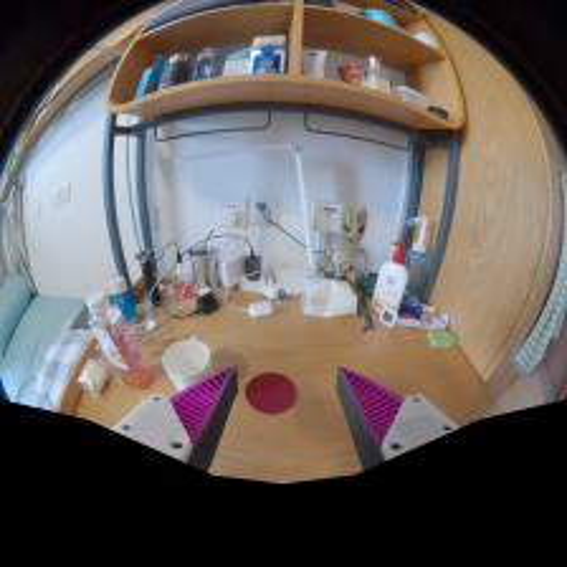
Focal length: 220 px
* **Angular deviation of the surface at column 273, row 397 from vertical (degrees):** 90
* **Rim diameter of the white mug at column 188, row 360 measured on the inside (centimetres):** 7.0
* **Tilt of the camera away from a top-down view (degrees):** 60
